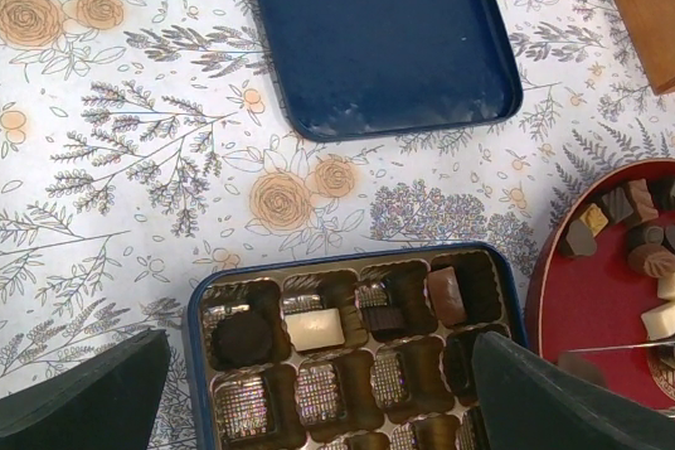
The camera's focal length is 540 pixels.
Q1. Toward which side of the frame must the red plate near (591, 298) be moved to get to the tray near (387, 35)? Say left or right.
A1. Left.

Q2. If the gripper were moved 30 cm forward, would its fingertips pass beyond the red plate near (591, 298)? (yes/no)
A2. Yes.

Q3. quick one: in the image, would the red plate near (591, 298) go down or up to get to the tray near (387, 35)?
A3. Up.

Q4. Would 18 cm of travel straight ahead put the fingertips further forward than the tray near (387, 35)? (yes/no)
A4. No.

